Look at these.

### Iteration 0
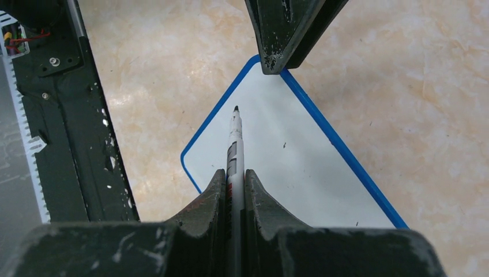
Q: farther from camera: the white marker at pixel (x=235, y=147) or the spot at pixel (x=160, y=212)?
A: The spot at pixel (x=160, y=212) is the more distant one.
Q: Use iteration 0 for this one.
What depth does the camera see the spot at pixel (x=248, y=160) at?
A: I'd estimate 24.5 centimetres.
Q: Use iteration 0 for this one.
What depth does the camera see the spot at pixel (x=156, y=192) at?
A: 35.8 centimetres from the camera.

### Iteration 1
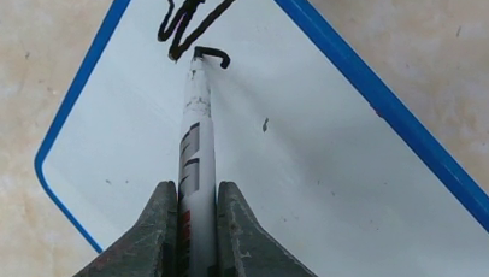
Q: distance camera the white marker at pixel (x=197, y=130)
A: Roughly 14.6 centimetres.
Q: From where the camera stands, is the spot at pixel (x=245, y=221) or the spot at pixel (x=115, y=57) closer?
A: I'd say the spot at pixel (x=245, y=221).
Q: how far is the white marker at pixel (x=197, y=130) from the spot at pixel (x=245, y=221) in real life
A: Straight line: 4.7 centimetres.
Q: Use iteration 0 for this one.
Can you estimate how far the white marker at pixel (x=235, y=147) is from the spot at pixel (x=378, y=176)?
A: I get 28.7 centimetres.

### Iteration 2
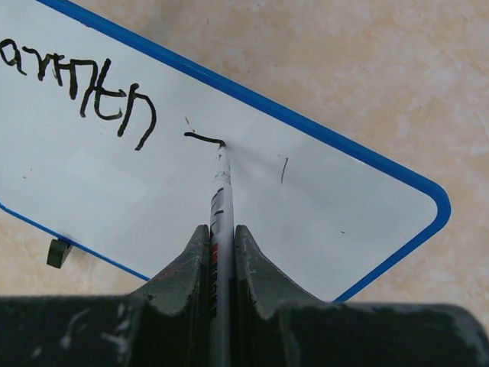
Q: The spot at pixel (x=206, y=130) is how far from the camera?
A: I'd say 18.4 centimetres.

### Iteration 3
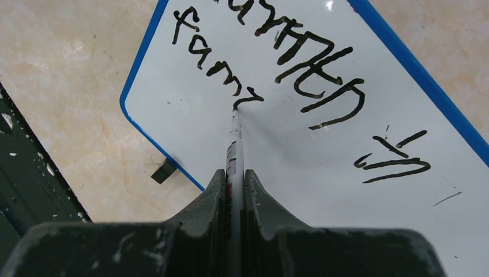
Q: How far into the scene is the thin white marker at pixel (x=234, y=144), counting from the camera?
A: Its depth is about 14.9 centimetres.
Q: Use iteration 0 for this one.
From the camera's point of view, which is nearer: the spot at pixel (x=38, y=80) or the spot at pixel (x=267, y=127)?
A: That's the spot at pixel (x=267, y=127).
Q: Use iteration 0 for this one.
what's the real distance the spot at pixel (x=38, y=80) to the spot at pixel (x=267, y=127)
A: That's roughly 38.2 centimetres.
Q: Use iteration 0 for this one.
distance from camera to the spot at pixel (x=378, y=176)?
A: Approximately 35.2 centimetres.
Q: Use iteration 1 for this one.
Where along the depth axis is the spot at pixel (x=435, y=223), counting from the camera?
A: Looks like 16.3 centimetres.
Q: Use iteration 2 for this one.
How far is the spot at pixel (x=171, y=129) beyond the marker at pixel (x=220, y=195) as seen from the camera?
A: 4.4 centimetres, approximately.
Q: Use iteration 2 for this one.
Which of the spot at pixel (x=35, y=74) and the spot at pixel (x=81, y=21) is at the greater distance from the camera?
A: The spot at pixel (x=35, y=74) is the more distant one.
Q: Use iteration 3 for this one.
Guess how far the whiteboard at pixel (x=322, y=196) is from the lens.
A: Around 18.9 centimetres.
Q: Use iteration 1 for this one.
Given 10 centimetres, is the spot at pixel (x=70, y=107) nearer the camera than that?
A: no
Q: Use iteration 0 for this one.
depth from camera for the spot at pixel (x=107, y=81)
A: 38.0 centimetres or so.
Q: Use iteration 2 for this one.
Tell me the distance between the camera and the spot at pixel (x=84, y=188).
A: Roughly 24.5 centimetres.
